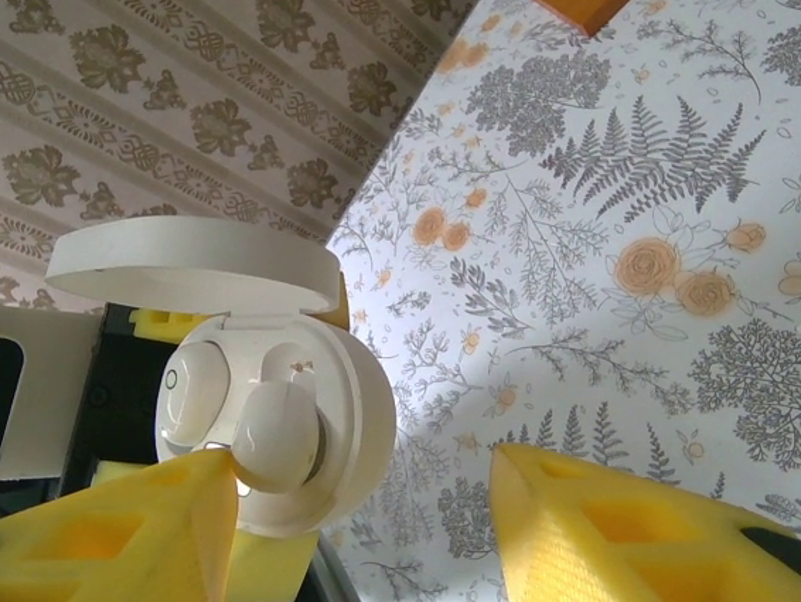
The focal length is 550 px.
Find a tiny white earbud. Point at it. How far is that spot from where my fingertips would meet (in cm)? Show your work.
Where the fingertips would meet: pixel (364, 472), depth ≈ 9.3 cm
Tiny white earbud: pixel (194, 378), depth ≈ 11.1 cm
Forward = object depth - fingertip depth = 11.1 - 9.3 = 1.8 cm
Right of the fingertips ≈ -3.4 cm
Down from the fingertips ≈ -1.2 cm
Straight-line distance = √(forward² + right² + down²) = √(1.8² + (-3.4)² + (-1.2)²) = 4.0 cm
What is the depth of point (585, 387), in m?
0.356
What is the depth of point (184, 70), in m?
0.599
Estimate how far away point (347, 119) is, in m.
0.704
